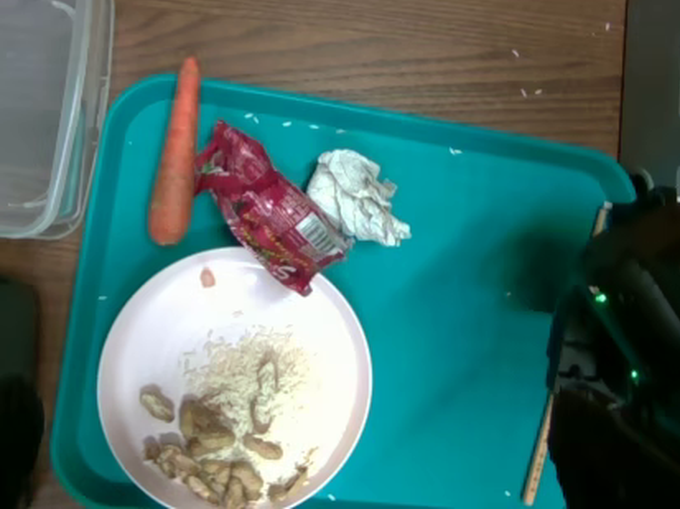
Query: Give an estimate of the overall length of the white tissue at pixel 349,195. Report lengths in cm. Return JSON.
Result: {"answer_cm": 8.0}
